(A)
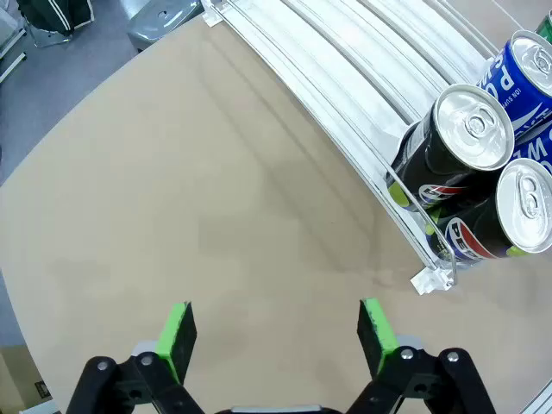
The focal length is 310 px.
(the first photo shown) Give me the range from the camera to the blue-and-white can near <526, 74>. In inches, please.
4.8 inches

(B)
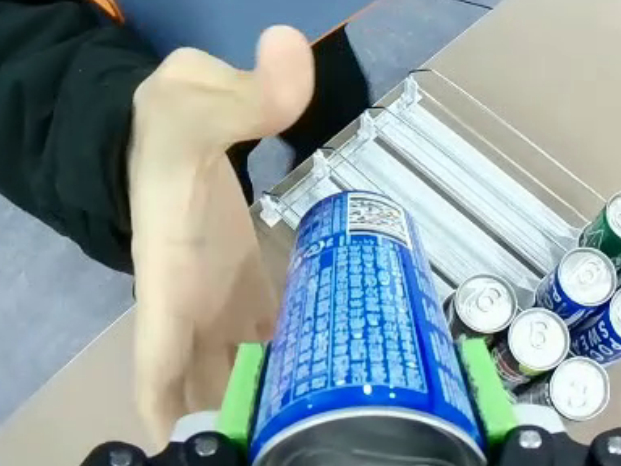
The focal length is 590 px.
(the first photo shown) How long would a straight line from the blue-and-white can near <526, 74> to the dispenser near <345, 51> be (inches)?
7.7 inches

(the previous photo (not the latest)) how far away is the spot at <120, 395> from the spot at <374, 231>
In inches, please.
8.8 inches

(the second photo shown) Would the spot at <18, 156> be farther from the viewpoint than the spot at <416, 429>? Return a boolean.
True

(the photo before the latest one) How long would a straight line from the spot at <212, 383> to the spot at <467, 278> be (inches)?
9.8 inches

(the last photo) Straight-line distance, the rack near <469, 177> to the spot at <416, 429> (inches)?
22.2 inches

